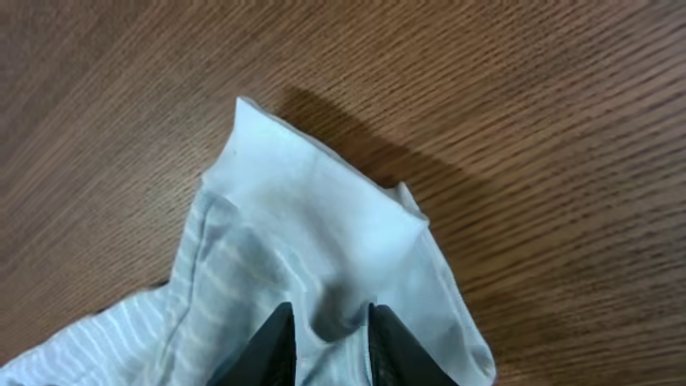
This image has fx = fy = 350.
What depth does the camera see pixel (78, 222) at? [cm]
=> 17.3 centimetres
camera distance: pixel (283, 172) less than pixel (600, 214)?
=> no
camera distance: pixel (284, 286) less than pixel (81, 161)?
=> yes
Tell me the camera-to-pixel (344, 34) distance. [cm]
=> 11.4 centimetres
